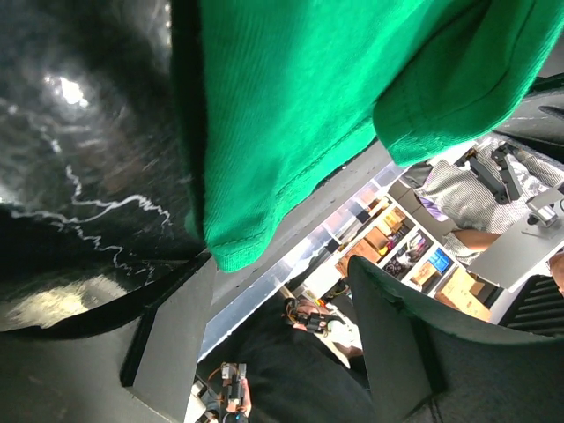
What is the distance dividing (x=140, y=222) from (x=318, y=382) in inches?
42.85

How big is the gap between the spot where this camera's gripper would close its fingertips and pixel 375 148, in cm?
13.4

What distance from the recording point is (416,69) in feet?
0.42

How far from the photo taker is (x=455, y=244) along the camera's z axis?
1.59m

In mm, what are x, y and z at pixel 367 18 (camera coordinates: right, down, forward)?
(17, -40, 69)

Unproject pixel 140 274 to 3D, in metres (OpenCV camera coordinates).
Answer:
(-0.045, 0.019, 0.108)

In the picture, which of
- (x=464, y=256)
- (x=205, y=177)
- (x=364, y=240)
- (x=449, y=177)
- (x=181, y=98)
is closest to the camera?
(x=181, y=98)

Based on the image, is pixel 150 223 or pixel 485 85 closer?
pixel 150 223

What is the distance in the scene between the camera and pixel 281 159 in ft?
0.34

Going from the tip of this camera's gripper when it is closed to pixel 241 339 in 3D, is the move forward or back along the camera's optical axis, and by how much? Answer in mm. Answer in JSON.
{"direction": "forward", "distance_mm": 901}

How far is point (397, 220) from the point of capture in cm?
400.1

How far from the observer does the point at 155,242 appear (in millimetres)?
98

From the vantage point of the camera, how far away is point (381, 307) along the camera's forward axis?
0.10 metres

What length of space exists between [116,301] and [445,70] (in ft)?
0.42

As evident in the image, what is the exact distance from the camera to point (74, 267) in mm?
76

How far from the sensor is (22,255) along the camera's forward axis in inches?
2.36

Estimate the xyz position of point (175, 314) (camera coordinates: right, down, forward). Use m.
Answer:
(-0.031, 0.029, 0.100)

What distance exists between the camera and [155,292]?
9.4cm

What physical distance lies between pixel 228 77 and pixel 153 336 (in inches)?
2.48

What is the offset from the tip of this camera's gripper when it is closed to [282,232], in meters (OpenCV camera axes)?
(0.001, -0.008, 0.076)

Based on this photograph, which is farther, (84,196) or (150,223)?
(150,223)

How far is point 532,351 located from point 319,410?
1100 millimetres

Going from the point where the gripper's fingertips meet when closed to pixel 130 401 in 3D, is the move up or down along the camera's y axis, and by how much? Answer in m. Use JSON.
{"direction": "down", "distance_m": 0.020}

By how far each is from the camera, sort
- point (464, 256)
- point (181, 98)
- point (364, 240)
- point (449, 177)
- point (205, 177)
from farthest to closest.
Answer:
point (364, 240) → point (464, 256) → point (449, 177) → point (205, 177) → point (181, 98)

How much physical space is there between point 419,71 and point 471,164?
4.563 feet

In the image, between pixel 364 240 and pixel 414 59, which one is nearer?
pixel 414 59

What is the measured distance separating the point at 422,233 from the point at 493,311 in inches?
43.87
